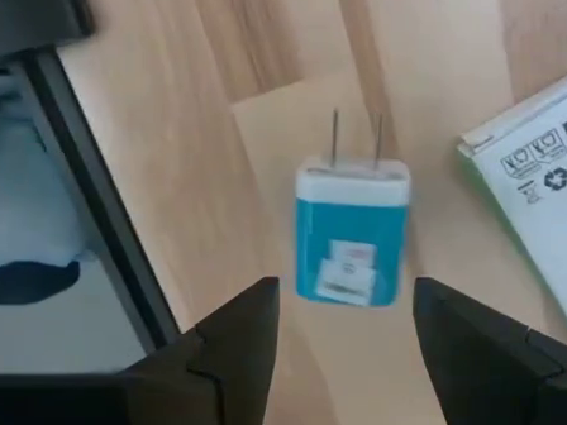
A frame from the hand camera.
How far is the black frame rail at pixel (94, 181) from the spot at pixel (481, 326)?
Options: 48 mm | 28 mm | 82 mm | 139 mm
Answer: 139 mm
What distance separates the black frame rail at pixel (94, 181) from the camera?
Options: 43 mm | 297 mm | 156 mm | 82 mm
Answer: 156 mm
what depth is the spot at pixel (433, 270) at
Options: 140 mm | 209 mm
Answer: 140 mm
Does the spot at pixel (481, 326) or the spot at pixel (120, 61) sit farther from the camera?
Options: the spot at pixel (481, 326) | the spot at pixel (120, 61)
Answer: the spot at pixel (120, 61)
